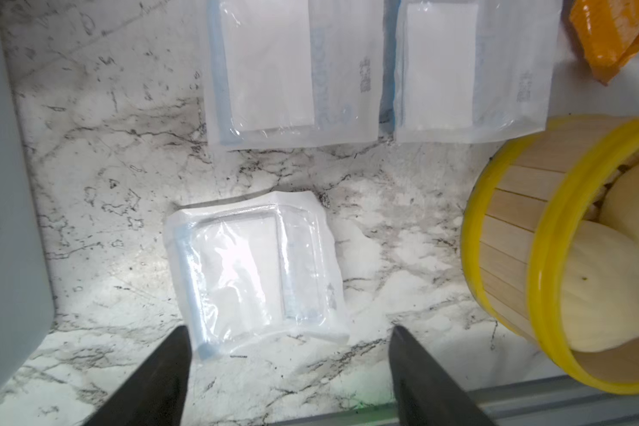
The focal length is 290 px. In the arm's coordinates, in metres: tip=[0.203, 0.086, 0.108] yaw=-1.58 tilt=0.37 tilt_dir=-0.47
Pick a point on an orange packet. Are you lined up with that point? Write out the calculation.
Orange packet: at (625, 3)
Going straight down, the gripper lands at: (267, 242)
Offset right in the image ≈ 0.239 m
Offset up in the image ≈ 0.150 m
Image right, in the arm's axes = (cos(yaw), sin(yaw)) = (cos(-1.58), sin(-1.58)) = (-0.009, -1.000)
Image up, in the arm's axes = (-sin(yaw), cos(yaw)) = (1.000, -0.009)
Move = offset right × image right + offset up × image up = 0.239 × (-0.009, -1.000) + 0.150 × (1.000, -0.009) = (0.148, -0.240) m
Goal = tip + move = (0.203, 0.086) + (0.148, -0.240) = (0.351, -0.154) m
Length of the move = √(0.148² + (-0.240)²) = 0.282 m
Lined up (within 0.02 m)? 0.282 ≥ 0.02, so no
